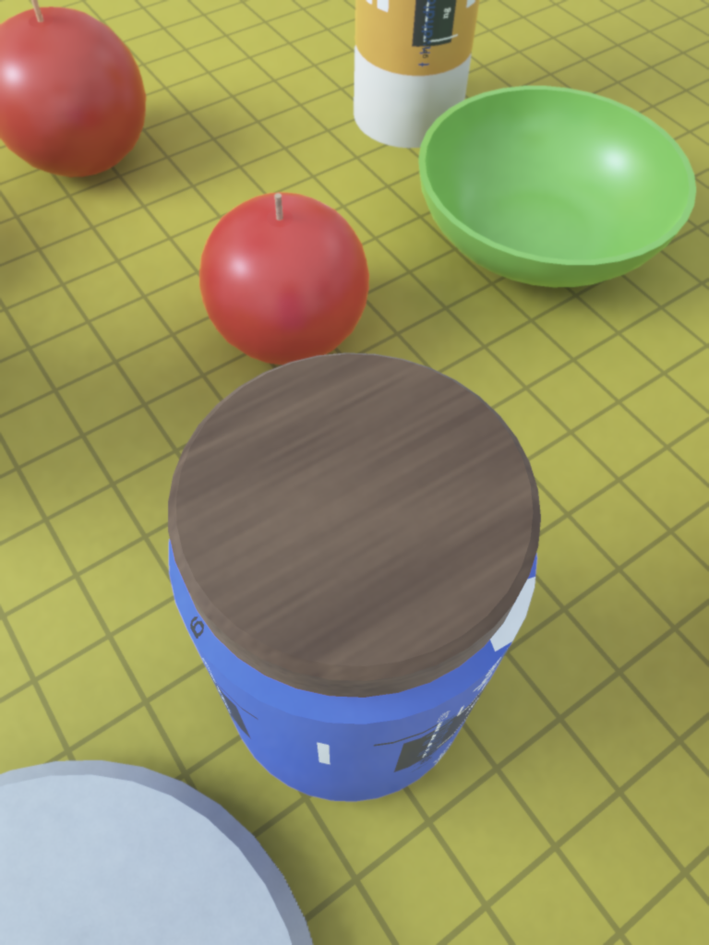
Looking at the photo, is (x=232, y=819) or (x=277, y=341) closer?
(x=232, y=819)

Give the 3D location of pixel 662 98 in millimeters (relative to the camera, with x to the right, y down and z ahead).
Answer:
(176, -214, 435)

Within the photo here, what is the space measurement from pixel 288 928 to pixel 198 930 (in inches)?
0.96

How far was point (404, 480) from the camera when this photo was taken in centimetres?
15.1

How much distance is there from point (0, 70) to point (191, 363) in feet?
0.51

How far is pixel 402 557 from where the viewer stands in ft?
0.47

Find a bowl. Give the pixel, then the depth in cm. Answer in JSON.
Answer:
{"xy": [554, 185], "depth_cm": 38.7}

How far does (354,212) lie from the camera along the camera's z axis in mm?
380

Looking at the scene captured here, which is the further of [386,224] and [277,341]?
[386,224]

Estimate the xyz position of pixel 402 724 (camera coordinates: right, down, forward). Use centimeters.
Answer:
(1.0, 5.1, 15.2)

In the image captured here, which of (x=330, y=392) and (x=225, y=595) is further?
(x=330, y=392)

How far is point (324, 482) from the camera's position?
15.1 centimetres

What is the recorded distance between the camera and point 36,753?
244 millimetres

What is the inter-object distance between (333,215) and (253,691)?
204 mm

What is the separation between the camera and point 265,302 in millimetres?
281

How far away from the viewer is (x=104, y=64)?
34.3cm

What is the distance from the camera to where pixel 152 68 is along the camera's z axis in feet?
1.45

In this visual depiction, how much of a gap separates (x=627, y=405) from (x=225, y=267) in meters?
0.17
